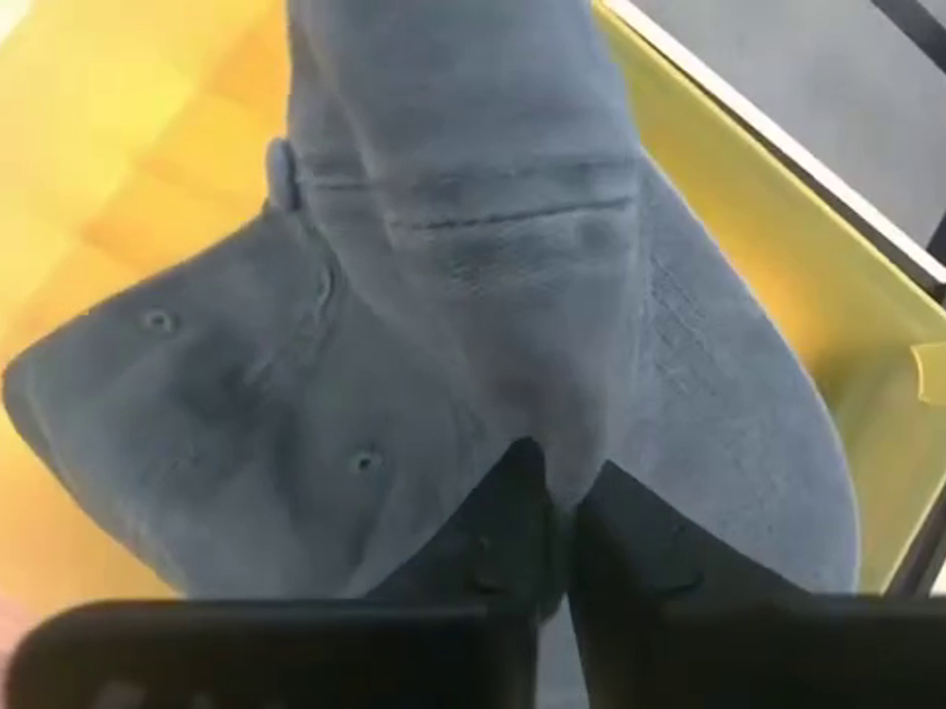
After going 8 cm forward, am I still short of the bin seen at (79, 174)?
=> Yes.
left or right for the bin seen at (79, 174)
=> Left.
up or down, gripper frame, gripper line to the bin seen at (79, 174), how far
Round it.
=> Up: 4 cm.
